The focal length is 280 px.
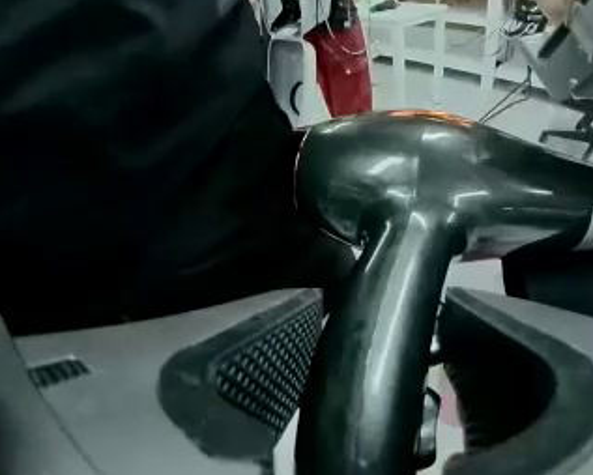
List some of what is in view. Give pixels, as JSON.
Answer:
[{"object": "barrel", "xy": [491, 180]}]

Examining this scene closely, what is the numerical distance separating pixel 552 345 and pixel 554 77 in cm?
16.1

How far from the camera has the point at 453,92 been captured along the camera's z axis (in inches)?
71.57

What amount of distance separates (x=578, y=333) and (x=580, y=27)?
0.133 meters

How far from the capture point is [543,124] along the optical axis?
4.231 ft

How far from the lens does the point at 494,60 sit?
148.3 cm

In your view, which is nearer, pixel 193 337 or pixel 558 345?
pixel 558 345

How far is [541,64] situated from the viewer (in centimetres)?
10.7

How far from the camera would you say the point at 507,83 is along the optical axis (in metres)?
1.558

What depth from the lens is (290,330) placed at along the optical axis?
0.349ft

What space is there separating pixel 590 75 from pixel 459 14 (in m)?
2.521

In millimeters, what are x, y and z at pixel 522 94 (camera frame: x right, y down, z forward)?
(1671, -1005, 1468)

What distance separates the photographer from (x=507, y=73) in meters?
1.518

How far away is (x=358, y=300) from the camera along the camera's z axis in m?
0.106

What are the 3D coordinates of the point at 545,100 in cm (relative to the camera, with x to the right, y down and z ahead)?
(177.1, -91.0, 134.3)
